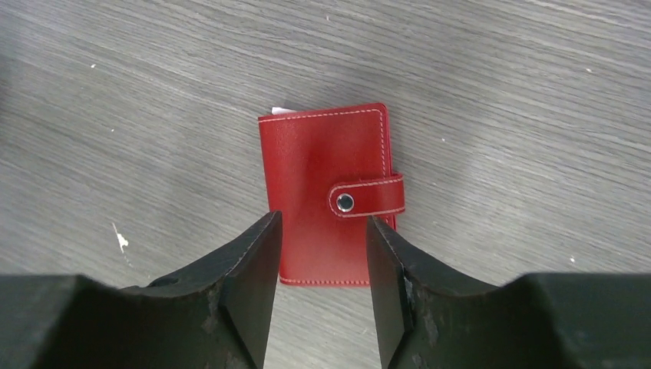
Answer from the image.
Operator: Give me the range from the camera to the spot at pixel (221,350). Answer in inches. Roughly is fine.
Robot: Approx. 3 inches.
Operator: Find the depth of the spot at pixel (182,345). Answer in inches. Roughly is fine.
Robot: Approx. 2 inches.
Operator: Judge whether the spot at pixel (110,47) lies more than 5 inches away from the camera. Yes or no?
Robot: Yes.
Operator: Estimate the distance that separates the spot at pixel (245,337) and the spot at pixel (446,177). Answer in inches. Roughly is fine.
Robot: Approx. 6 inches.
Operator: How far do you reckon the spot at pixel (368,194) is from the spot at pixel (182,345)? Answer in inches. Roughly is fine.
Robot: Approx. 5 inches.
